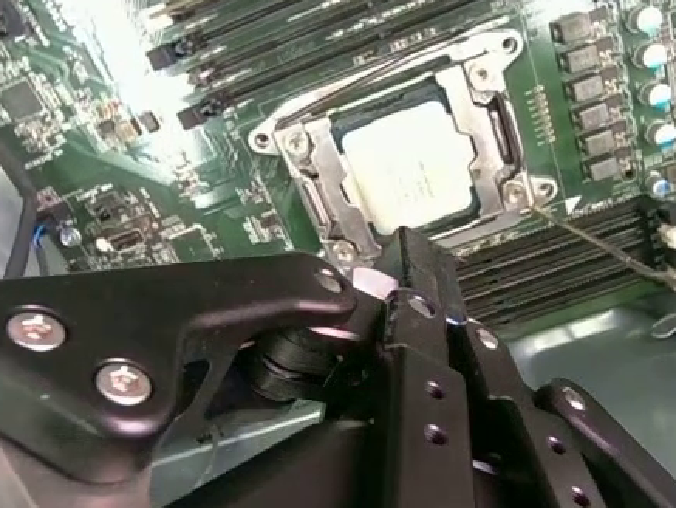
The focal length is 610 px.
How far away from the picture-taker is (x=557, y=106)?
0.224 m

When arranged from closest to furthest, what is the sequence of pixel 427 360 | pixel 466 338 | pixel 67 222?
pixel 427 360
pixel 466 338
pixel 67 222

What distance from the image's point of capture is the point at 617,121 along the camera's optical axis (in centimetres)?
22.5

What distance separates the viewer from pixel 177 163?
0.239 m

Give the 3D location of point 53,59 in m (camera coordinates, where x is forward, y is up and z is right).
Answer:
(0.225, 0.068, -0.100)

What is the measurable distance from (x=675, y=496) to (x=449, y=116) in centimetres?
15.5

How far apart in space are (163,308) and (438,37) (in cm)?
16.4

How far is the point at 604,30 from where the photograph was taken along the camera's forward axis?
21.2cm

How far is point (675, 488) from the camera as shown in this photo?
3.88 inches

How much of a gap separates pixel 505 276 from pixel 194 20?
5.96 inches

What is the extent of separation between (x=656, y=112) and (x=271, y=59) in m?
0.142

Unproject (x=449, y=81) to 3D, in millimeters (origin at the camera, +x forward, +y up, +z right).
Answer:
(215, 60, 39)

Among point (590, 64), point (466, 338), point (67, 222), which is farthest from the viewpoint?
point (67, 222)

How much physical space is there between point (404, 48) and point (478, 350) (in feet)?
0.436

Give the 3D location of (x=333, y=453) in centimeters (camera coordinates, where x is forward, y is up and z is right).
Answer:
(8.0, -2.6, -0.1)

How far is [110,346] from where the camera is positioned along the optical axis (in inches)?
2.93

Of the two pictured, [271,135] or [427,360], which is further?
[271,135]

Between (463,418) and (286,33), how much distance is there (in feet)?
0.545

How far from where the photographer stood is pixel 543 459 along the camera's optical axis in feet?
0.281

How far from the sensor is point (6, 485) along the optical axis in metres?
0.067

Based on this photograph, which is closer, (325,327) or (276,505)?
(276,505)

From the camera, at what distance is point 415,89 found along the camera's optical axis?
8.66 inches

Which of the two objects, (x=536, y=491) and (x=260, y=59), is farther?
(x=260, y=59)
